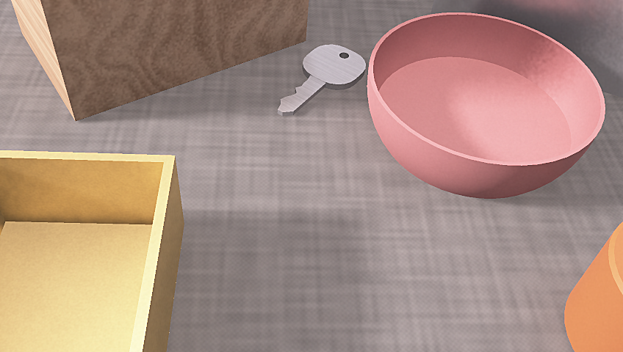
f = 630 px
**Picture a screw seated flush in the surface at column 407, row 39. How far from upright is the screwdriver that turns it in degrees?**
Approximately 83 deg.

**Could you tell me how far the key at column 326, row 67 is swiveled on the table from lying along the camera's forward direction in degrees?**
Approximately 31 deg.

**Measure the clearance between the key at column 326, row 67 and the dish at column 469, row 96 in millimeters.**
Approximately 10 millimeters.

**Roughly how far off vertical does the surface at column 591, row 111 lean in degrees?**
Approximately 6 deg.

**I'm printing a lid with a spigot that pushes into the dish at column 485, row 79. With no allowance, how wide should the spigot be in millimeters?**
Approximately 79 millimeters.

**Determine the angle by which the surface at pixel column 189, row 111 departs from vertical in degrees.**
Approximately 90 deg.

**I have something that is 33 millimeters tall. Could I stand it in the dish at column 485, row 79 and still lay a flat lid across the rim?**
No.

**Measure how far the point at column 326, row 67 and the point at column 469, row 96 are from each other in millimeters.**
Approximately 57 millimeters.

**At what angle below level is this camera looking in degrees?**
Approximately 48 deg.

